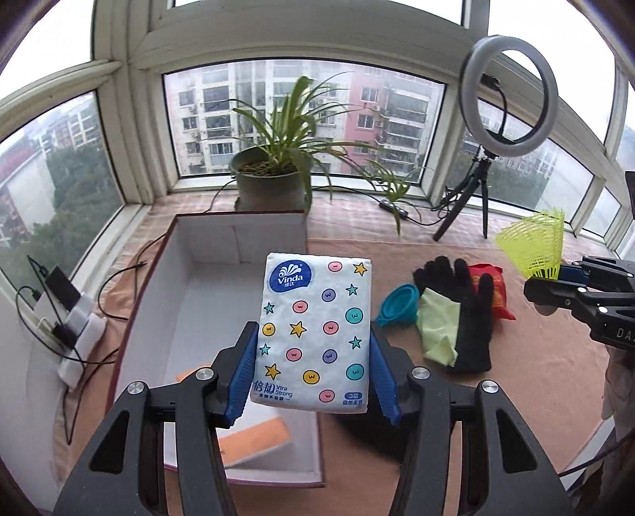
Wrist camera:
1. Does the white Vinda tissue pack measure wider than 11 cm?
no
2. If the pale green cloth located at (437, 330) were slid to the potted plant, which way would it move in the image, down or up?
up
3. does moving the white Vinda tissue pack to the red pouch mean bringing it closer to the camera or farther from the camera?
farther
4. When the potted plant is moved over to the white Vinda tissue pack, does it end up farther from the camera or closer to it?
closer
